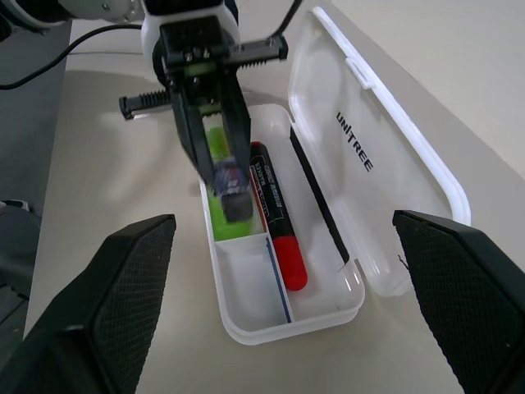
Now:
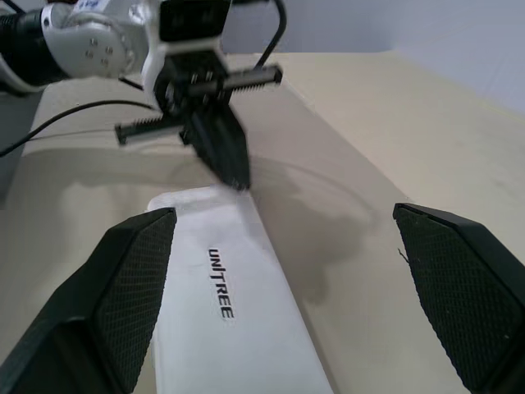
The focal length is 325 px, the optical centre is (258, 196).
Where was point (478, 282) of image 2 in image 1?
on the gripper
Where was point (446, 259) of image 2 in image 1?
on the gripper
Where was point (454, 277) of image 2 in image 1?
on the gripper
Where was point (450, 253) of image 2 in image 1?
on the gripper
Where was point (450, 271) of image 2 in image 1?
on the gripper
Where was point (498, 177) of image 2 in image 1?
out of view
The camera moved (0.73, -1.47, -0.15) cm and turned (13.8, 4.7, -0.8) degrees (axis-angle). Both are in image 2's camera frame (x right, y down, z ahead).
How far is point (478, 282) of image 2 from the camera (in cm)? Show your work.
Same point in image 1: it moves with the camera, so can't triangulate
Depth: about 6.5 cm
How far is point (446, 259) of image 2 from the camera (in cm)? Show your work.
Same point in image 1: it moves with the camera, so can't triangulate
Depth: about 7.6 cm
